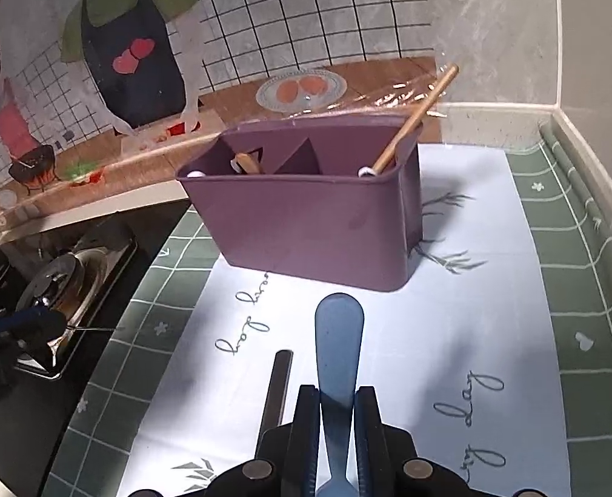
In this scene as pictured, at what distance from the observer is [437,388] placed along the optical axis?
0.212m

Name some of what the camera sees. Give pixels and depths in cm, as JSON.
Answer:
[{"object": "dark-handled spoon", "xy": [275, 404], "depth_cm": 23.6}, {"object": "purple divided utensil holder", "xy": [315, 216], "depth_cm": 25.9}, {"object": "blue spoon", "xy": [340, 350], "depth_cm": 10.5}]

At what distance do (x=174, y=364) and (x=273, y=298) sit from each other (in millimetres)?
102

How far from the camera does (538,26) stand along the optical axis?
11.78 inches

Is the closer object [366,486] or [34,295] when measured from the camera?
[366,486]

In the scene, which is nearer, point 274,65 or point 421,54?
point 421,54

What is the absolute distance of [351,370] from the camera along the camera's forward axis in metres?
0.106

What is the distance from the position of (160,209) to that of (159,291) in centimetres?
18.1

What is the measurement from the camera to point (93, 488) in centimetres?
21.2

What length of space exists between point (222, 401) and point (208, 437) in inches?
1.17

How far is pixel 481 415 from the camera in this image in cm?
19.0

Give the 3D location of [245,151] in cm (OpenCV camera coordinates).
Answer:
(-5.7, -9.3, 34.3)

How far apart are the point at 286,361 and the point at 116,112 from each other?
19.57 inches

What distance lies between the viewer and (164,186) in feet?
1.859

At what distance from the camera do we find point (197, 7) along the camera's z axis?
0.385m

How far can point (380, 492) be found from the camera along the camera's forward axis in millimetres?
67

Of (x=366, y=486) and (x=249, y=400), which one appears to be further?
(x=249, y=400)

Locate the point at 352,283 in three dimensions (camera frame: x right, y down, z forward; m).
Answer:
(0.037, 0.028, 0.295)
